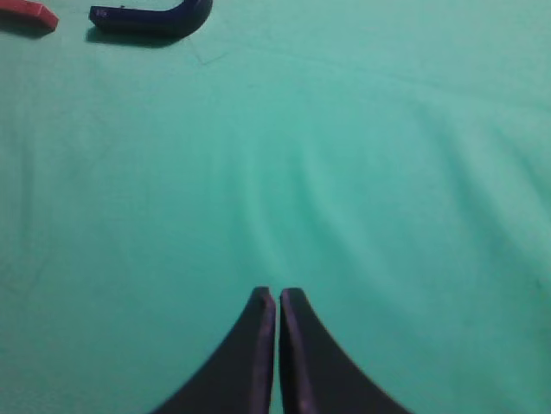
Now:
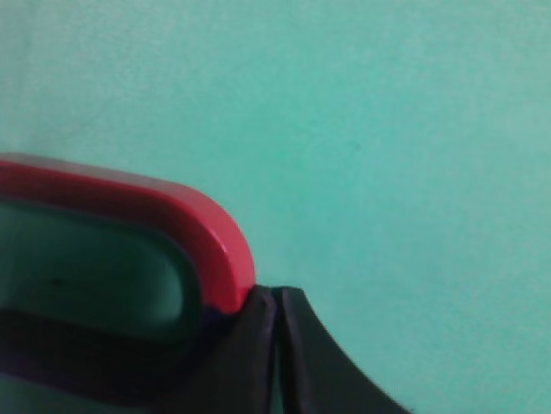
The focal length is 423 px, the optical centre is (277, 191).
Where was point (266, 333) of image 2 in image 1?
on the gripper
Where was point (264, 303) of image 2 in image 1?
on the gripper
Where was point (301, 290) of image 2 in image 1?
on the gripper
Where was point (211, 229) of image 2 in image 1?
out of view
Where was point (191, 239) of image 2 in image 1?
out of view
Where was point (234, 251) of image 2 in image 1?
out of view
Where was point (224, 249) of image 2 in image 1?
out of view
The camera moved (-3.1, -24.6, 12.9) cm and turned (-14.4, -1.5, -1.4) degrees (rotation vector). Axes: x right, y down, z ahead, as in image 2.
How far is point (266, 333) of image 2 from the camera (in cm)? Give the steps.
In image 1: it moves with the camera, so can't triangulate
Estimated depth: about 8.8 cm
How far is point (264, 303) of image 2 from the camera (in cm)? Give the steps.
In image 1: it moves with the camera, so can't triangulate
Estimated depth: about 10.2 cm
